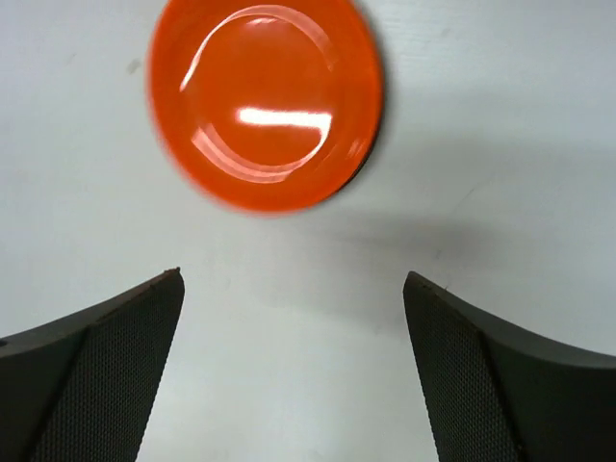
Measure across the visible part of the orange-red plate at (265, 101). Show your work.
Physical span ≈ 15.5 cm
Edge pixels: (151, 106), (381, 106)
Span in the image = 381 − 151 = 230 px
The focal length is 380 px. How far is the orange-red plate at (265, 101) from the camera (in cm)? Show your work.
Distance from the camera = focal length × physical span / span in the image = 380 × 15.5 / 230 = 25.6 cm
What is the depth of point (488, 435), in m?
0.079
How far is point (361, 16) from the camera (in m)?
0.225
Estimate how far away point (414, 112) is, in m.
0.236
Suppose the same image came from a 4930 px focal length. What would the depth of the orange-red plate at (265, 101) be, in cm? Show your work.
Distance from the camera = focal length × physical span / span in the image = 4930 × 15.5 / 230 = 332.2 cm
